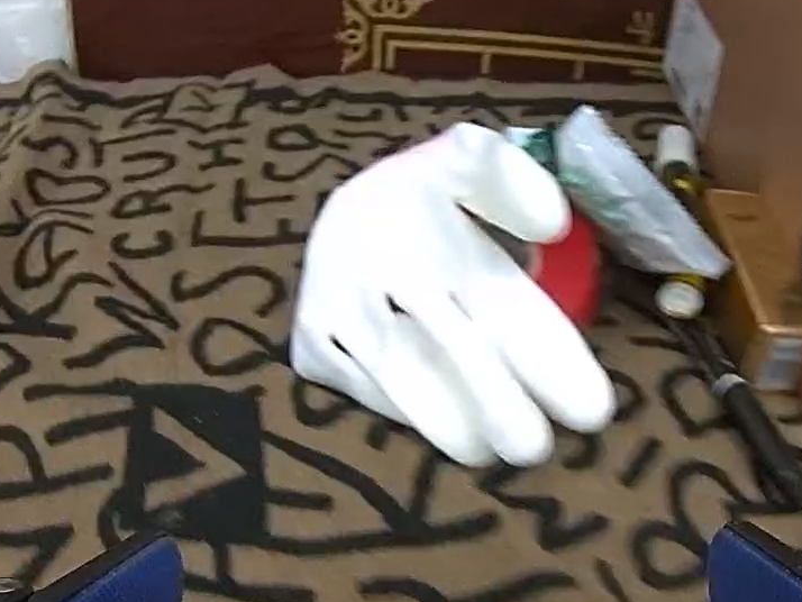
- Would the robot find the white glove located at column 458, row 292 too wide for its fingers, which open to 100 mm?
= no
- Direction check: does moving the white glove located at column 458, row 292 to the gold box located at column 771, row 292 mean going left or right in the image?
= right
